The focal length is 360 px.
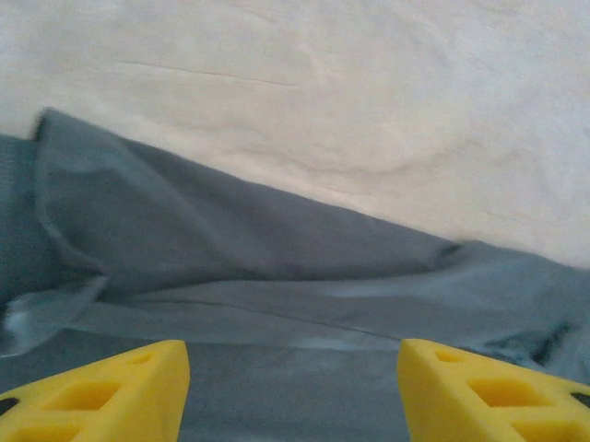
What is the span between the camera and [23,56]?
0.556 ft

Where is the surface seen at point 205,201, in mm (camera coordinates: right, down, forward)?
(-50, -11, 208)

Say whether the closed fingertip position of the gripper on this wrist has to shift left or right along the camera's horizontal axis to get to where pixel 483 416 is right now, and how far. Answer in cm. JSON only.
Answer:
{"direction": "right", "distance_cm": 2.9}

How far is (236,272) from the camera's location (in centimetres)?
21.7

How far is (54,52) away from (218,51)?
0.08 m

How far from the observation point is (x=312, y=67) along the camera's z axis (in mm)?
238

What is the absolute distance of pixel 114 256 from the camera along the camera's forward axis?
18.8cm

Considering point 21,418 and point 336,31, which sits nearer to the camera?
point 21,418

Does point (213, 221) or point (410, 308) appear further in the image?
point (410, 308)

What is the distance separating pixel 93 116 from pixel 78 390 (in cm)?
15.4

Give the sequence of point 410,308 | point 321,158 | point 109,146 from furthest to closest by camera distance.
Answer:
point 410,308
point 321,158
point 109,146

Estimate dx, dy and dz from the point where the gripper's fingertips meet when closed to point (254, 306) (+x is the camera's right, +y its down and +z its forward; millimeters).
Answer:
(-25, 18, 130)

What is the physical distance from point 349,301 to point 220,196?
4.60 inches

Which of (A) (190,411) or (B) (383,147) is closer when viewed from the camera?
(A) (190,411)

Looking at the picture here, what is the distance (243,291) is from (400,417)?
0.549ft

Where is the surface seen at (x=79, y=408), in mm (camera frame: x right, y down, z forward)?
(-42, 37, 71)

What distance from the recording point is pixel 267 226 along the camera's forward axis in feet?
0.74

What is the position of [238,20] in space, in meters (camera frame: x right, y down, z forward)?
(-0.032, -0.120, 0.215)

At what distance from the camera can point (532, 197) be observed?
0.35 m

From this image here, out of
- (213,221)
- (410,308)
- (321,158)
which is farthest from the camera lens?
(410,308)

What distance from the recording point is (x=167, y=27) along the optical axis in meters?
0.20

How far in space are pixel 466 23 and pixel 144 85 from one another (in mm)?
267

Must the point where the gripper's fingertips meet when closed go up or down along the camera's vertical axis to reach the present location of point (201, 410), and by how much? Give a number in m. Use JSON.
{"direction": "down", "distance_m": 0.076}

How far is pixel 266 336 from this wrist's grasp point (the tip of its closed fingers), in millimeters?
140

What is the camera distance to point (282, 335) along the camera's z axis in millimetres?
232

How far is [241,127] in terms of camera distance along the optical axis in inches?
8.54

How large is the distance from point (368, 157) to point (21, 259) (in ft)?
0.70
